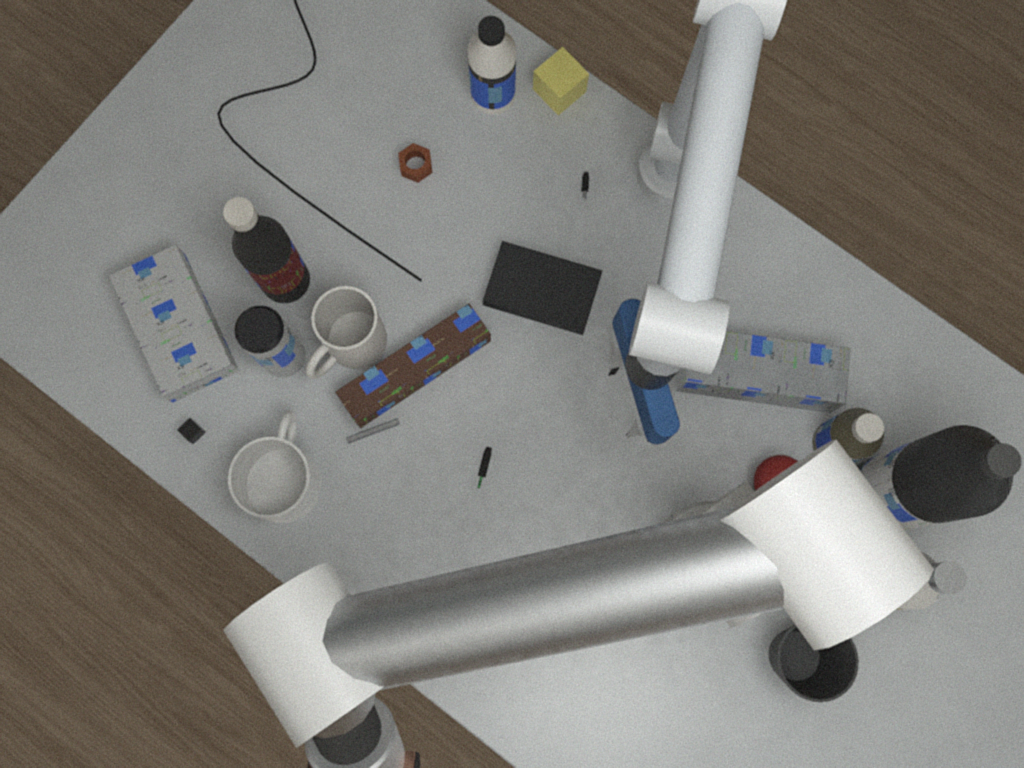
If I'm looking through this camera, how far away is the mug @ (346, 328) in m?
1.28m
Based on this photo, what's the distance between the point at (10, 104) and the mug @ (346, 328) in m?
1.23m
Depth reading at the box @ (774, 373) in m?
1.21m
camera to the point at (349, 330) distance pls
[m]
1.28m
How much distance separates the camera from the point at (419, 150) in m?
1.31m
